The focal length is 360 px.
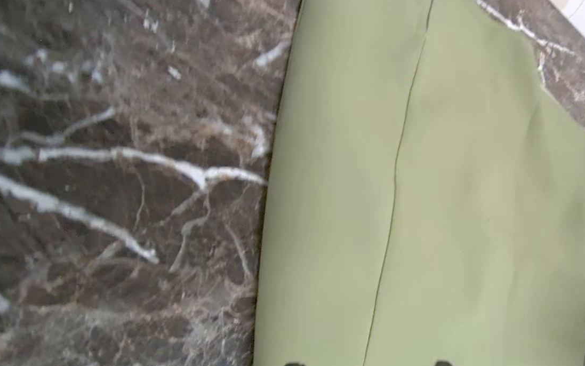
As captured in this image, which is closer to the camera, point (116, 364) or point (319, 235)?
point (116, 364)

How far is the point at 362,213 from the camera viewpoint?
0.849 feet

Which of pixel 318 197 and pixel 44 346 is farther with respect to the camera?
pixel 318 197

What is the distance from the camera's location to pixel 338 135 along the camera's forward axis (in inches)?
10.31

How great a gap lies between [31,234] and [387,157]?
21.3 centimetres

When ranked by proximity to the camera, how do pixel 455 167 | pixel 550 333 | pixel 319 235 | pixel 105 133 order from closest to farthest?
pixel 105 133
pixel 319 235
pixel 455 167
pixel 550 333

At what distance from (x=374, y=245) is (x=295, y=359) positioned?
3.51 inches

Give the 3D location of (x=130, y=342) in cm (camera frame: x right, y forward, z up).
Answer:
(-7.5, 19.5, -7.2)

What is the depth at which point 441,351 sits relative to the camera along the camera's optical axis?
0.268 m

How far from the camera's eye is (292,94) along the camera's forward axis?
25.2cm

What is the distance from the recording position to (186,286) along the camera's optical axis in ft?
0.682

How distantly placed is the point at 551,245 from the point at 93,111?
42.9 cm

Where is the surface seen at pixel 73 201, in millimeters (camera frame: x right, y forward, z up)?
(-100, 196, -8)

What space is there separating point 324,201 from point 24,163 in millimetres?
154

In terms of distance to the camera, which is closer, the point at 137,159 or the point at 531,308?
the point at 137,159

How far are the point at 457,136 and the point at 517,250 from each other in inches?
5.11

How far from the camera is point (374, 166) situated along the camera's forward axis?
10.62 inches

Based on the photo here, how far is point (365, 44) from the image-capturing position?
28.6cm

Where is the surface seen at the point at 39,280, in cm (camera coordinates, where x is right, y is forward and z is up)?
(-10.8, 18.6, -4.0)

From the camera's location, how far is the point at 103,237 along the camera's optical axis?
19.8cm

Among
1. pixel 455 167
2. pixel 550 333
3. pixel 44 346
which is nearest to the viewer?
pixel 44 346

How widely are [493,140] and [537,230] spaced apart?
4.31 inches

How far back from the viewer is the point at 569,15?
500 millimetres
